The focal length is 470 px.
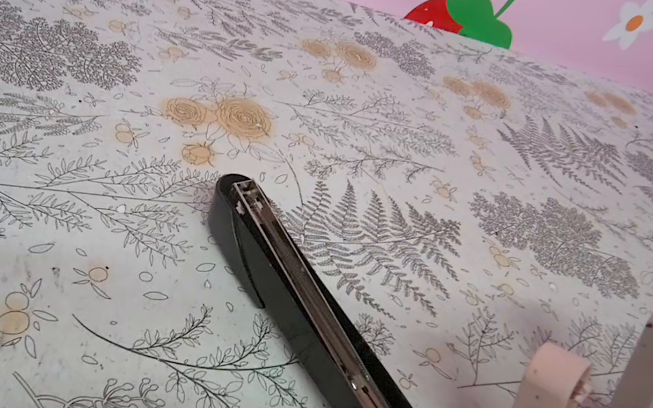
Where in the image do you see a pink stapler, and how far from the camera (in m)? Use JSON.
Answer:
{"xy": [544, 394], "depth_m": 0.189}

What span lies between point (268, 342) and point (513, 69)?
48.2cm

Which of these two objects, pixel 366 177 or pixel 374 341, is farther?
pixel 366 177

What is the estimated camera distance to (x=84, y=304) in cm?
19.1

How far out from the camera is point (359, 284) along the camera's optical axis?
27.2 cm

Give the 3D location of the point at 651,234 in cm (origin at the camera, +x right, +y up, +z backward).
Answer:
(26.2, -2.8, -45.4)

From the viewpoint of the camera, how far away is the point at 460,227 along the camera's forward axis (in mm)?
350

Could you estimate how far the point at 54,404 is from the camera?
0.16 metres

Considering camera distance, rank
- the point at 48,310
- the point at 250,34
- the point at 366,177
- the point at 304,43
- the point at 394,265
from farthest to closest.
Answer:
the point at 304,43
the point at 250,34
the point at 366,177
the point at 394,265
the point at 48,310

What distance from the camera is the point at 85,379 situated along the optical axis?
170mm

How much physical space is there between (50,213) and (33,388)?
0.09 meters

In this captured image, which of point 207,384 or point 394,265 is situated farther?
point 394,265

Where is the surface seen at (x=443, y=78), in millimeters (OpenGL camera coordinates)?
(107, 111, -508)

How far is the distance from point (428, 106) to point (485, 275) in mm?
179

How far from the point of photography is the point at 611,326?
1.128 feet

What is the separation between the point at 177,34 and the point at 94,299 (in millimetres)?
244

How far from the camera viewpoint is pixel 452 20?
63.6 centimetres

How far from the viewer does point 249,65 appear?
1.258 feet
